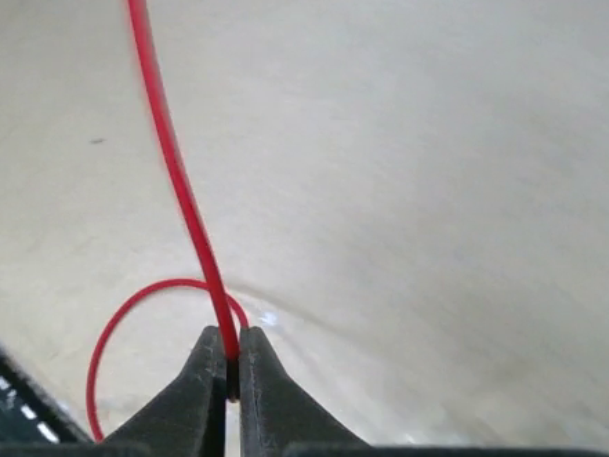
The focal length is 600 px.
> distance camera the spot at [497, 417]
About 20.6 centimeters
> Of the two, the spot at [46, 57] and the spot at [267, 192], which one is farther back?
The spot at [46, 57]
> Please tell me the depth of the spot at [211, 72] as seen from the camera.
About 25.1 centimeters
> how far away is the spot at [196, 124] from the camera in this shot
About 25.1 centimeters
> Is the spot at [239, 246] in excess of 50 centimeters from the lens?
No
> How far away from the viewer does the spot at [76, 35] sit?
About 27.5 centimeters
